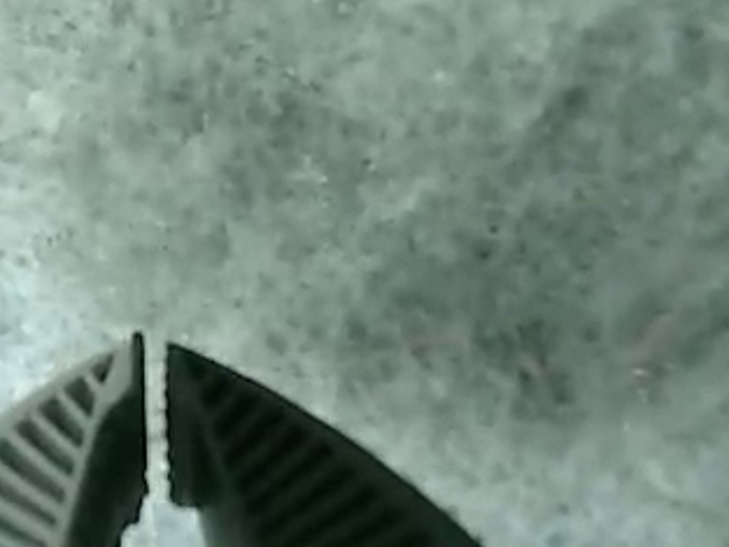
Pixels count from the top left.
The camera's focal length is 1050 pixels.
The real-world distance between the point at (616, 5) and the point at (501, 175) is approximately 1 inch.
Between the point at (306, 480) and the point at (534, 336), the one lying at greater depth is the point at (534, 336).
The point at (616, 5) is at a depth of 5 inches.
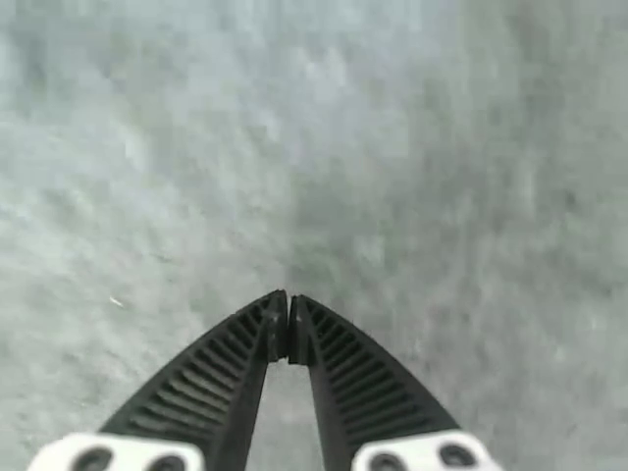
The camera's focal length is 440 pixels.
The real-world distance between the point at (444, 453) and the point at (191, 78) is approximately 4 inches.
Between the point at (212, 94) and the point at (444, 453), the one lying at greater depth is the point at (212, 94).
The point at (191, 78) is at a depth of 5 inches.
